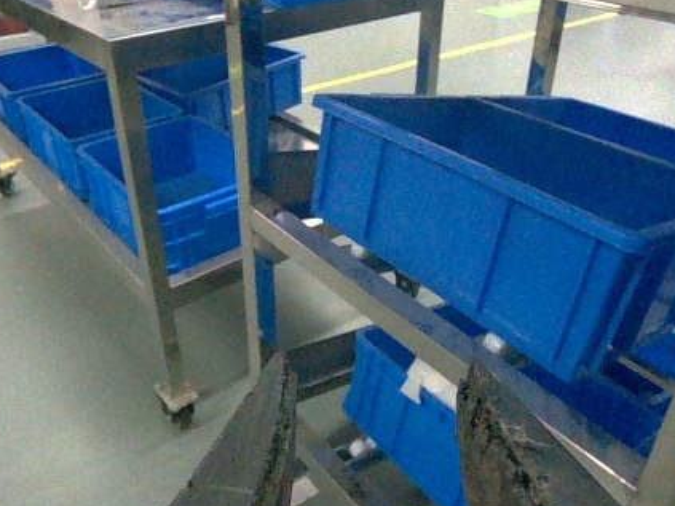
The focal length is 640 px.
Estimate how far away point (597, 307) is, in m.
0.598
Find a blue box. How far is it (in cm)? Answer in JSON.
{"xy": [546, 227], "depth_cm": 62.0}
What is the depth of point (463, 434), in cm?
9.5
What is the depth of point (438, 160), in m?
0.705
